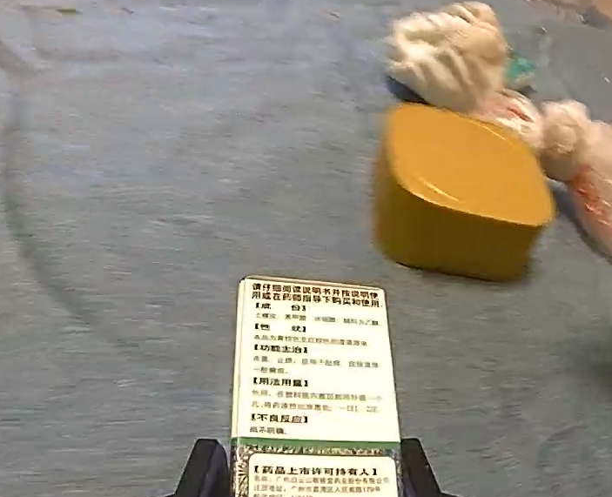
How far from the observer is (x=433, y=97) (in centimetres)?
25.4

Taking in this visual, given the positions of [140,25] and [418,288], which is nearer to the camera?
[418,288]

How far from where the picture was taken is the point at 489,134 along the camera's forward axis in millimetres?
201

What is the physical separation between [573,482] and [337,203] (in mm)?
129

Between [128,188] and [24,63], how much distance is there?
12.5 centimetres

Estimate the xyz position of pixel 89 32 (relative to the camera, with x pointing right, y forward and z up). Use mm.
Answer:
(-123, 272, 127)

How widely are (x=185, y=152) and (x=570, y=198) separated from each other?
178 mm

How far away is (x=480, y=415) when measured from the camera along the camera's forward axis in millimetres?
149

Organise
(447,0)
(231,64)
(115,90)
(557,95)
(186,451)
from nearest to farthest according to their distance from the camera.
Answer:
(186,451) → (115,90) → (231,64) → (557,95) → (447,0)

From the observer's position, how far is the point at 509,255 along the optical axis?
0.588ft

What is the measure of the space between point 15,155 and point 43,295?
0.077 metres

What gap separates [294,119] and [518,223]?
0.367ft

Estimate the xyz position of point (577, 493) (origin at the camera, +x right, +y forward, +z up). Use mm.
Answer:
(83, 134, -72)

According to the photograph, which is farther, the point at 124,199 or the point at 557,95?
the point at 557,95

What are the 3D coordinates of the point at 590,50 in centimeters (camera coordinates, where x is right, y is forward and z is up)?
(25.3, 41.1, 18.6)

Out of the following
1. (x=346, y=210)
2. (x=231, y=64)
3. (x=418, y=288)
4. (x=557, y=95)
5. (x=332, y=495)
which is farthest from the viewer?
(x=557, y=95)

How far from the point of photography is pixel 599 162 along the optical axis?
0.204 metres

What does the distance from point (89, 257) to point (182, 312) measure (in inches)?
1.52

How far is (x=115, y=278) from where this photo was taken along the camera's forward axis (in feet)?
0.529

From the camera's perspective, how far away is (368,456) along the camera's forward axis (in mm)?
94

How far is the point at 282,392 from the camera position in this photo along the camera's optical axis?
0.099 m

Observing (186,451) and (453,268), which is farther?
(453,268)

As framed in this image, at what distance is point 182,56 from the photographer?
263 mm
